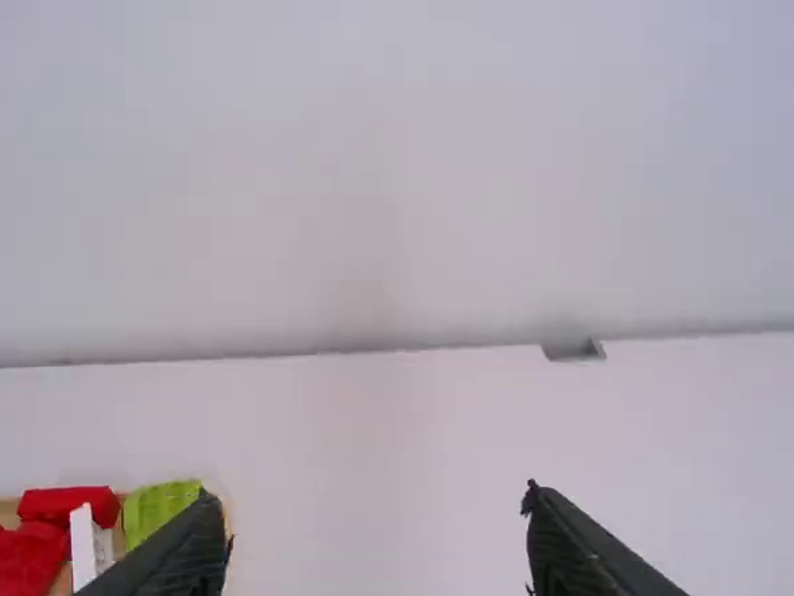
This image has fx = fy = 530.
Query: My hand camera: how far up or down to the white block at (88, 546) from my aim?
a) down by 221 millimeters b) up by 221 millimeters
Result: a
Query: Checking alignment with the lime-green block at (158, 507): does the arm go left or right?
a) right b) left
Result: b
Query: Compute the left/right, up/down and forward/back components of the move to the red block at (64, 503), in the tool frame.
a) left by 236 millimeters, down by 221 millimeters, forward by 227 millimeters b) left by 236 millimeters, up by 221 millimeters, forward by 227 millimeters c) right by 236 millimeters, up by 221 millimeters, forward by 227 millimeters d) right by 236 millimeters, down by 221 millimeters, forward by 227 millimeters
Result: a
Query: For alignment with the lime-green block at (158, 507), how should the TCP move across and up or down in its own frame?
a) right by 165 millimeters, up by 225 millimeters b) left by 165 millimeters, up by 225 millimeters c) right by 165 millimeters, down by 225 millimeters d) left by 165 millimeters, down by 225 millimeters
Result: d
